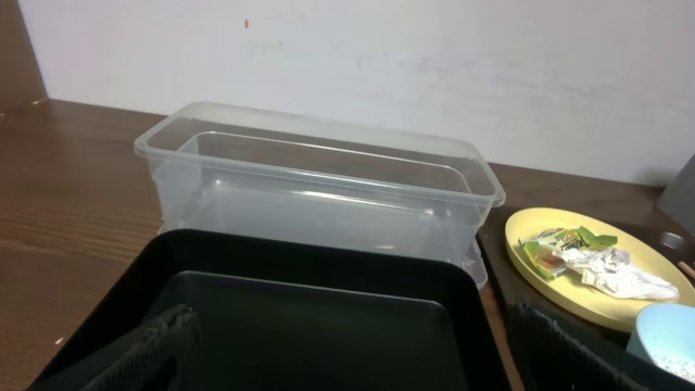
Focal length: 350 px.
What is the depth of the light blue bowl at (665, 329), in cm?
27.1
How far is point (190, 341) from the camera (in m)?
0.094
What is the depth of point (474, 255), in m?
0.375
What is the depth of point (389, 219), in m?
0.312
